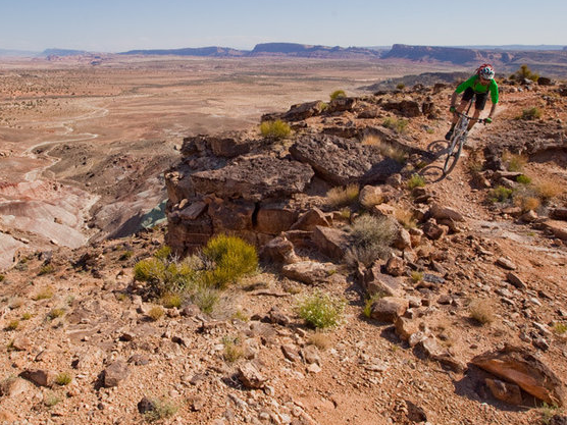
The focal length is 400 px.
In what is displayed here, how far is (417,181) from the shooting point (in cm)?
919

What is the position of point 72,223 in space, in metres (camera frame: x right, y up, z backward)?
(-15.03, -0.85, -29.17)

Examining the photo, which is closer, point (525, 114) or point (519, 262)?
point (519, 262)

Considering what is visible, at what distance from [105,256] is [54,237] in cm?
1381

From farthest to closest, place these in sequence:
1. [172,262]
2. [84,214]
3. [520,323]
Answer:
[84,214], [172,262], [520,323]

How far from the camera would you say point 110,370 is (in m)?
4.44

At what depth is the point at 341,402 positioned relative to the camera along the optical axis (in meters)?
4.20

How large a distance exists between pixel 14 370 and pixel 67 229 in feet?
84.3

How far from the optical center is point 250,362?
4.60m

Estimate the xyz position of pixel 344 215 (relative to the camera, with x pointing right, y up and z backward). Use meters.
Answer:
(1.31, -0.07, -8.49)

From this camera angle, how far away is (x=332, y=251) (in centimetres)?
748

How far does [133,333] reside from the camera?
17.7ft

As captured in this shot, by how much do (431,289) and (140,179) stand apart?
3363 centimetres

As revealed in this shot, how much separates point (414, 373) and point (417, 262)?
2573 millimetres

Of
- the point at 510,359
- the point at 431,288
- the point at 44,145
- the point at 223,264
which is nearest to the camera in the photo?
the point at 510,359

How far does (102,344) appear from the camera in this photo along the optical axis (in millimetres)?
5257

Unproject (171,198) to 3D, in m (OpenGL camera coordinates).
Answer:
(-3.83, 0.47, -13.95)

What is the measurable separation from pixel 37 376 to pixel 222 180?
6821 mm

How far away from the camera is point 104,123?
64841mm

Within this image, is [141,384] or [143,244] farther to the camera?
[143,244]

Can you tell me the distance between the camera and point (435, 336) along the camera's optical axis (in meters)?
5.03

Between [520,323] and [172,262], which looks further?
[172,262]

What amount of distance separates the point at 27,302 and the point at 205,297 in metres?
4.29
